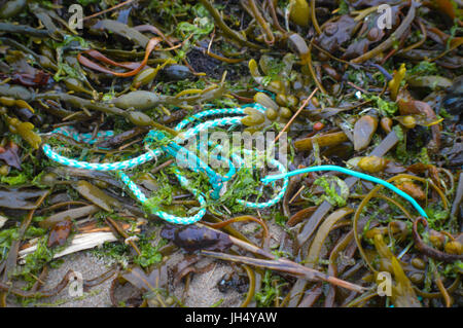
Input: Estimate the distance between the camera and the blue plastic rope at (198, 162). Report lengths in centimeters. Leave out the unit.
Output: 46.6
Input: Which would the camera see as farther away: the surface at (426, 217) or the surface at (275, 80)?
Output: surface at (275, 80)
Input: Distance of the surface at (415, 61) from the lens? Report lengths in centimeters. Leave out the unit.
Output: 52.4
